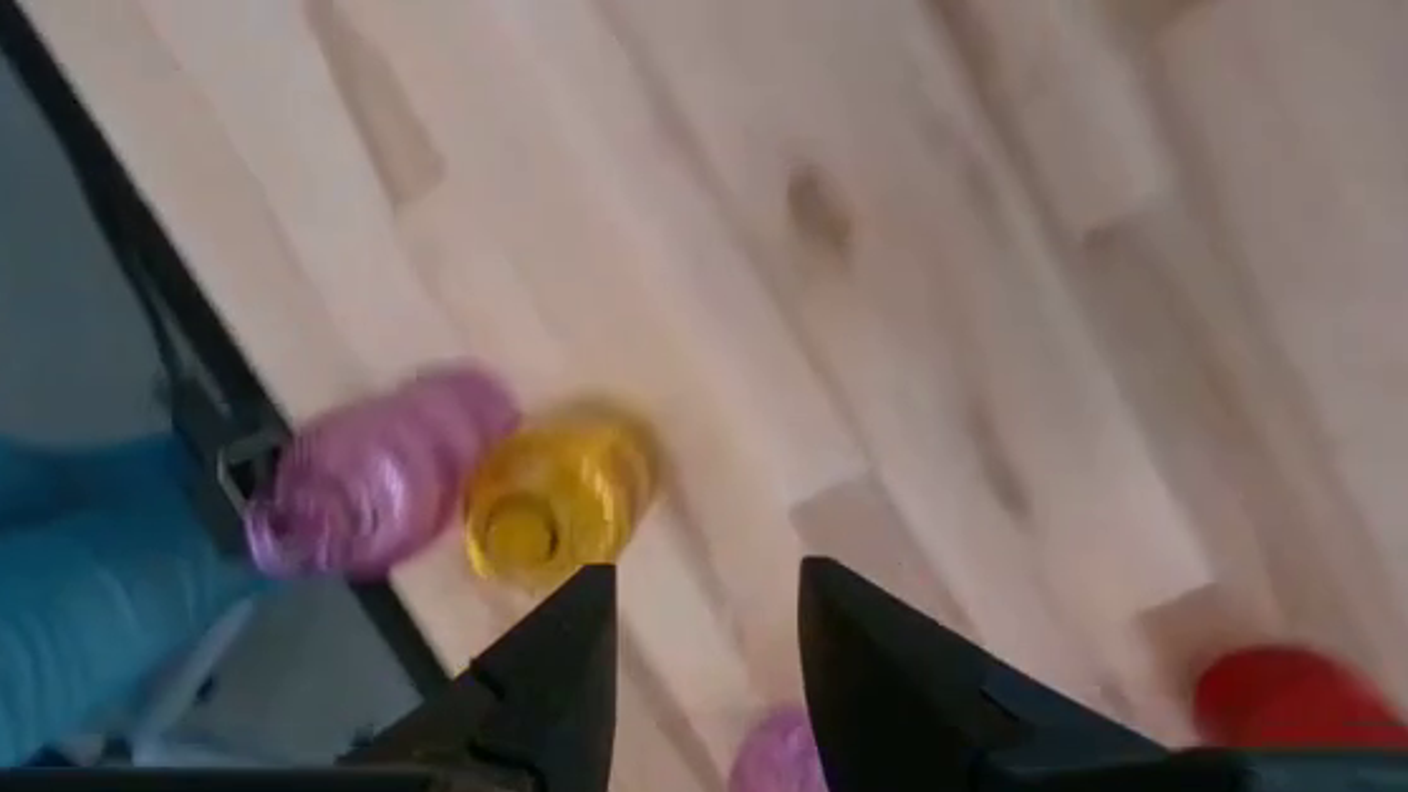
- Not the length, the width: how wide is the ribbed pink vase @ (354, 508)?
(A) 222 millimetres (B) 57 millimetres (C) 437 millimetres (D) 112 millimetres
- B
